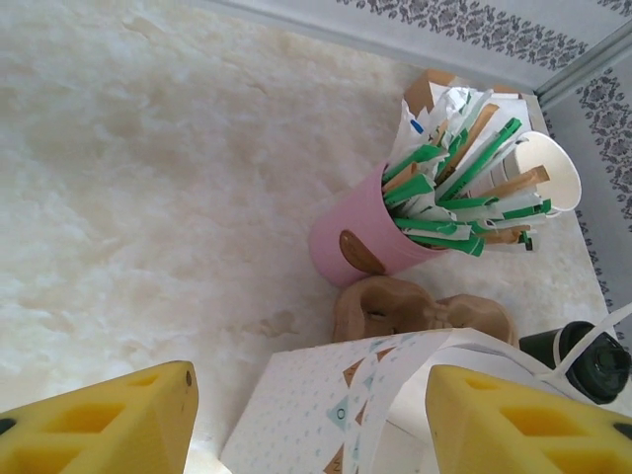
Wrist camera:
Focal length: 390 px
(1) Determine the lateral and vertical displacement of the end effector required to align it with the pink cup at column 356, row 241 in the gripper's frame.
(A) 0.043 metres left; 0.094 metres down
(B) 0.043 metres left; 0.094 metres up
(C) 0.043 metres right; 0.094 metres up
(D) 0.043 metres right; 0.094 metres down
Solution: D
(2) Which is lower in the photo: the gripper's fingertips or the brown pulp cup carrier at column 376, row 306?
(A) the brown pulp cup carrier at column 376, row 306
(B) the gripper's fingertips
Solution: B
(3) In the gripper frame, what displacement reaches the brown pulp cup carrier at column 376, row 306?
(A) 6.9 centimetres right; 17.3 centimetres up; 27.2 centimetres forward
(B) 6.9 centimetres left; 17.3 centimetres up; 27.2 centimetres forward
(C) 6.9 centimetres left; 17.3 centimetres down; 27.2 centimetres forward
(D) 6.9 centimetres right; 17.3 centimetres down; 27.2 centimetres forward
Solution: D
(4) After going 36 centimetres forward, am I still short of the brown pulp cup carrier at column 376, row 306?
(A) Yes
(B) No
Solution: B
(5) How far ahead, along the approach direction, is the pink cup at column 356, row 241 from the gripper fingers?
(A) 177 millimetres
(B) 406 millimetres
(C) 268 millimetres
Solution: C
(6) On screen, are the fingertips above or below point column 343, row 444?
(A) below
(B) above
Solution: B
